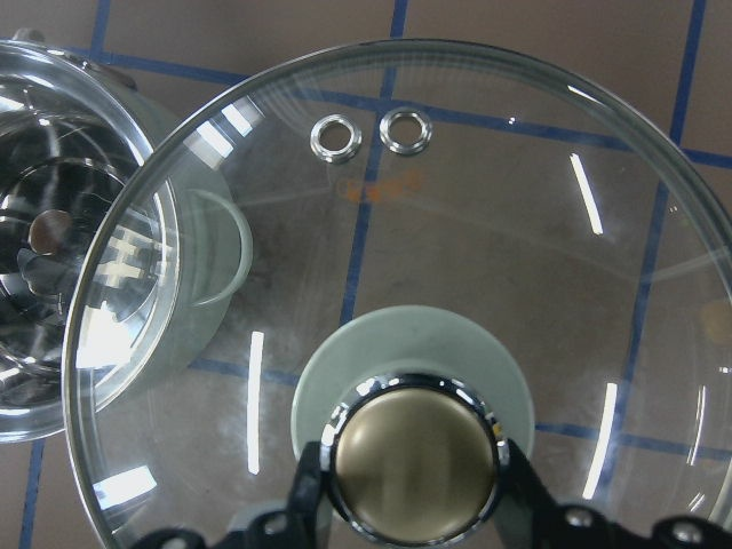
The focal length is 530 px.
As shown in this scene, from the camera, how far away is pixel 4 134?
1.238 ft

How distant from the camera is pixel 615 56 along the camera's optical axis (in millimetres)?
423

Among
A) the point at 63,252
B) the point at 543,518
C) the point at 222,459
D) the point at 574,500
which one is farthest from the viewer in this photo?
the point at 63,252

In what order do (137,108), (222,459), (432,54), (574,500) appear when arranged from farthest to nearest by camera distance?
(137,108)
(574,500)
(222,459)
(432,54)

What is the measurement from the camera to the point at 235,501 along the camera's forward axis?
21.9 centimetres

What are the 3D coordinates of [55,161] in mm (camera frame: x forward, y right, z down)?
(396, -239, -82)

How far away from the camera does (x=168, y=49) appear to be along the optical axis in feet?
1.423

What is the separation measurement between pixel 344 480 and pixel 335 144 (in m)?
0.140

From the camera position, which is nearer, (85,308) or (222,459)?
(85,308)

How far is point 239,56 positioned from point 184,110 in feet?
0.207

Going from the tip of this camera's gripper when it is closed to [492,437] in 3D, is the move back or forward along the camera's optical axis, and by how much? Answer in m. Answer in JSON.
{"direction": "back", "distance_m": 0.033}

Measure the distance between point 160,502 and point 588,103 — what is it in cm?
21.3

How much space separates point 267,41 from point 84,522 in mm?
439

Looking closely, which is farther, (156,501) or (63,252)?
(63,252)

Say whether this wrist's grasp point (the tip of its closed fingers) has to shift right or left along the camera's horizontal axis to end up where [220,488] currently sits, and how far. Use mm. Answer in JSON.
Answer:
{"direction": "left", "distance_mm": 74}

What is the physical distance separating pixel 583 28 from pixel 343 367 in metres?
0.394

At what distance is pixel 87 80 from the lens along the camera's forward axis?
30.6cm

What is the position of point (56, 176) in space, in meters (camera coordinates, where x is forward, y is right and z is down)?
(0.401, -0.241, -0.072)

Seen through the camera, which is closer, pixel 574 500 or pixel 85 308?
pixel 85 308

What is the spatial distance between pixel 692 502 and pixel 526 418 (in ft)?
0.348

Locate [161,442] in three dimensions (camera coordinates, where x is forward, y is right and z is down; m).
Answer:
(0.212, -0.085, 0.069)

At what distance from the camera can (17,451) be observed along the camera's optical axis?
1.496 ft

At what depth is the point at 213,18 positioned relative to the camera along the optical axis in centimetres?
43.1

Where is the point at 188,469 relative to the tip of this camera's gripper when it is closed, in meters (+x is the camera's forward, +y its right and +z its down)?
(0.055, -0.086, 0.021)

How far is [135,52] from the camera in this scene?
0.435 metres

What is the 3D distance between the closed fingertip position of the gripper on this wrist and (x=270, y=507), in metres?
0.092

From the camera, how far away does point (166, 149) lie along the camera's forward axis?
18.6cm
